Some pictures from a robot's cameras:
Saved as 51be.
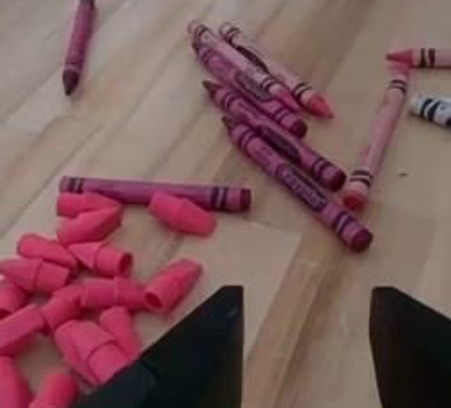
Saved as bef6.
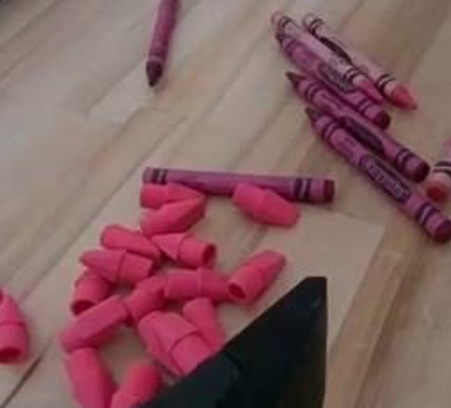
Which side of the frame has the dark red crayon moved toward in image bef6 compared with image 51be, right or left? right
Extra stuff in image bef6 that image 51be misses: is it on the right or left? left
